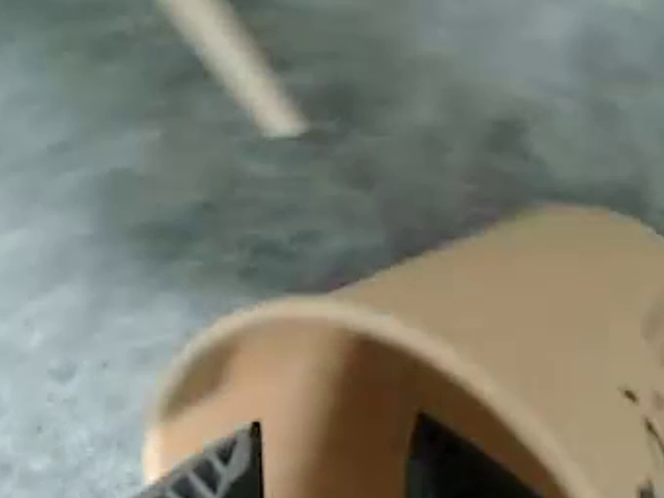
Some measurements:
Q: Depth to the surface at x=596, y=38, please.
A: The surface at x=596, y=38 sits 16 cm from the camera.
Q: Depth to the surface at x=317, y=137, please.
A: The surface at x=317, y=137 sits 16 cm from the camera.
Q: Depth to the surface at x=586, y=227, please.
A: The surface at x=586, y=227 sits 16 cm from the camera.
